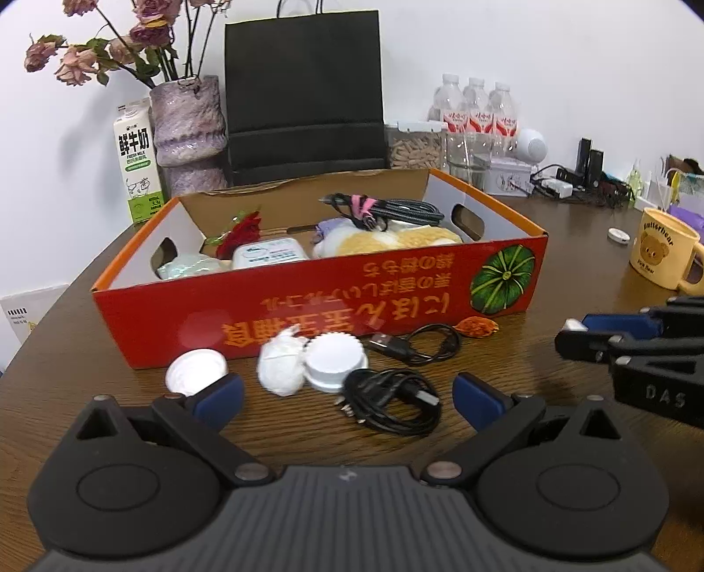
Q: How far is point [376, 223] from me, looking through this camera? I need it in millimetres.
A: about 279 millimetres
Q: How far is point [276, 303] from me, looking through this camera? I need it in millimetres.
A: about 197 millimetres
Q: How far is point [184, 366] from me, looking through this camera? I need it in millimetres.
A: about 190 millimetres
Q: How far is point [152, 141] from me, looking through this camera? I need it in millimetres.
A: about 465 millimetres
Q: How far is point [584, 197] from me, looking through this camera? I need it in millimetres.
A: about 570 millimetres
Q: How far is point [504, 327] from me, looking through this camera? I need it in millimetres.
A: about 238 millimetres
